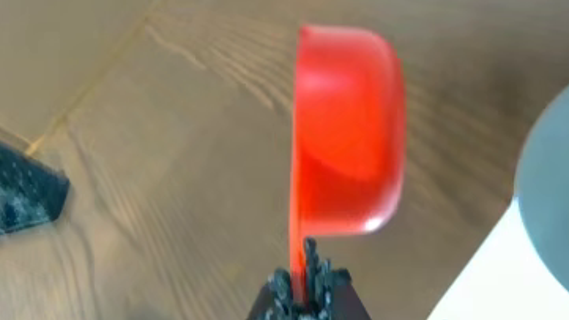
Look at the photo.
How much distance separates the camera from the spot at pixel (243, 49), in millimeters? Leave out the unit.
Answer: 570
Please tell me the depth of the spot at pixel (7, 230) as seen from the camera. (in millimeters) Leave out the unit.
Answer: 154
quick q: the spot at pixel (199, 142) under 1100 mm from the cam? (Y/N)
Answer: Y.
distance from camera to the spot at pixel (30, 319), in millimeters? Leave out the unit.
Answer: 550
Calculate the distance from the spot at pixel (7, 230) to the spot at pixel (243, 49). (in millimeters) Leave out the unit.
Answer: 442
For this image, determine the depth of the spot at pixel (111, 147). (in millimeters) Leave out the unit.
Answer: 652
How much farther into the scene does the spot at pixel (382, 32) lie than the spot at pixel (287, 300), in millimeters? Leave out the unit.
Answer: 344
